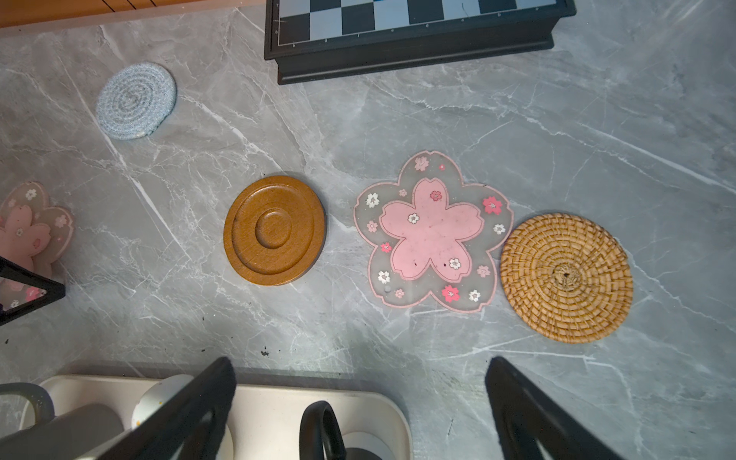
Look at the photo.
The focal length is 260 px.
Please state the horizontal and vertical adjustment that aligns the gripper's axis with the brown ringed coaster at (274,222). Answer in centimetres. left by 8.7 centimetres, then down by 3.7 centimetres
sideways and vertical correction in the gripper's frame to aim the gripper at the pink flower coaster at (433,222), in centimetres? right by 7.7 centimetres, then down by 2.9 centimetres
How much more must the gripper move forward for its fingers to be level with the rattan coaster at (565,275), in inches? 4.9 inches
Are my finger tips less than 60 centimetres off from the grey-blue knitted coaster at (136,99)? yes
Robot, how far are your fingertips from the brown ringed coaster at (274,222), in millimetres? 208 millimetres
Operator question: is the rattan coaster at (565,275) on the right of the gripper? yes
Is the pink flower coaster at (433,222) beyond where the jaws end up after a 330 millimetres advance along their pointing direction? no
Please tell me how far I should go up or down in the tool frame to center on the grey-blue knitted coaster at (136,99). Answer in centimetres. up by 7.0 centimetres
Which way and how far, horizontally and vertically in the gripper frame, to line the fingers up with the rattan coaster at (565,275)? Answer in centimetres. right by 19.0 centimetres, then down by 5.8 centimetres
